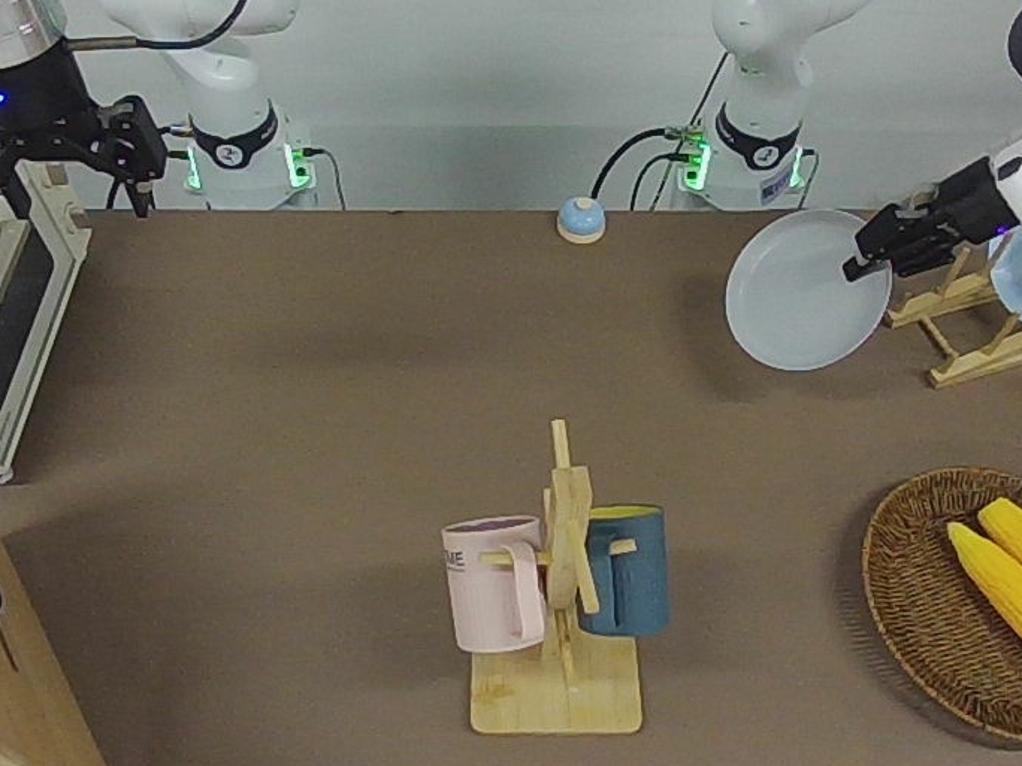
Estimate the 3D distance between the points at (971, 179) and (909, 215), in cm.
6.3
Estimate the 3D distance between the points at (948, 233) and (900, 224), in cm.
6.8
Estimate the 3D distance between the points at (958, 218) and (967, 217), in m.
0.008
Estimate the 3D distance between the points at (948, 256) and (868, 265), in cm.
8.6
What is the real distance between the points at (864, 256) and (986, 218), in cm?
12.6
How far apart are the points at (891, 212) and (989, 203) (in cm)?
8.7
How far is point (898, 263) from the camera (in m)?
0.97
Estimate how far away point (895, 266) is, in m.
0.97
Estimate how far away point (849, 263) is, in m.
0.99
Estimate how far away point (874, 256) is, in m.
0.95
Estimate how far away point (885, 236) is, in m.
0.92
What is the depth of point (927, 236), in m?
0.92
